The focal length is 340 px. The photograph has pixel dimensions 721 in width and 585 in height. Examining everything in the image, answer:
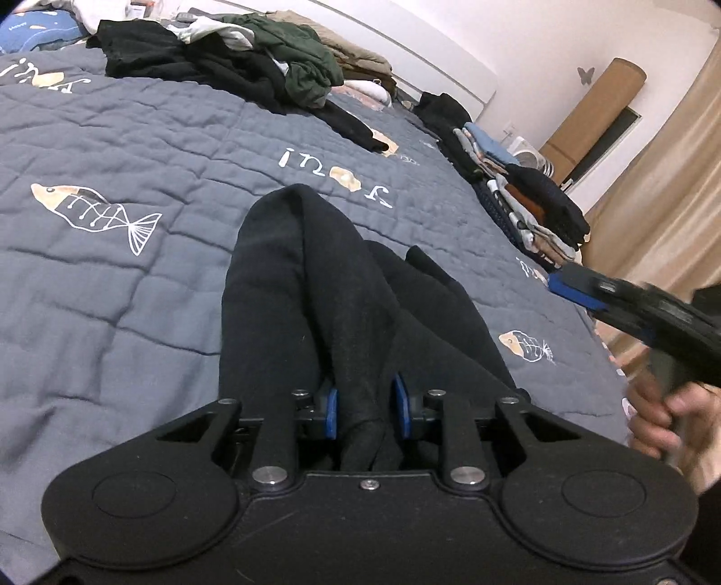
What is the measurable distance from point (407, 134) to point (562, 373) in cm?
93.5

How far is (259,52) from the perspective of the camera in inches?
20.55

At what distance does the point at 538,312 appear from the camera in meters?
0.570

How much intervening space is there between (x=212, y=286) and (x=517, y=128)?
6.827 ft

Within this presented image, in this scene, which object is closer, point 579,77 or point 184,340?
point 184,340

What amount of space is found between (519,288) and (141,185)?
600 millimetres

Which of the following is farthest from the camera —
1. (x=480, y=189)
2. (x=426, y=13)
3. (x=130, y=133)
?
(x=426, y=13)

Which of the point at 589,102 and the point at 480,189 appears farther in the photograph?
the point at 589,102

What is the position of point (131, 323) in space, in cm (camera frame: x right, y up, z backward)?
(-14.8, -1.7, -17.1)

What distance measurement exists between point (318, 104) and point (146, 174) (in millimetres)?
557

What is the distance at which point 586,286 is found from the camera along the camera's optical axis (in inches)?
7.63

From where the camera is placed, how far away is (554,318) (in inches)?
23.79

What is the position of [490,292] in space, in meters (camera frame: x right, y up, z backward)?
(0.187, 0.006, -0.500)

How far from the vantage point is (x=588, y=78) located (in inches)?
58.81

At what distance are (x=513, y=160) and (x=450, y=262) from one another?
2.636 ft

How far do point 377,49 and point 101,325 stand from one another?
5.526 ft

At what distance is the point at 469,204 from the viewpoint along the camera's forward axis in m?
0.822

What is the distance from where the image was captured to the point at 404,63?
1.380 meters

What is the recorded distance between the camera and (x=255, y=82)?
53.3 centimetres

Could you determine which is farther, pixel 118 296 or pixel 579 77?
pixel 579 77

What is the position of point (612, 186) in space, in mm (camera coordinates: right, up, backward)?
(1299, 590, -1389)

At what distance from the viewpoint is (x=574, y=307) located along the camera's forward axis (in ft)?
2.534

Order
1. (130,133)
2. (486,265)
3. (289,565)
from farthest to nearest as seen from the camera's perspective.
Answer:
1. (486,265)
2. (130,133)
3. (289,565)
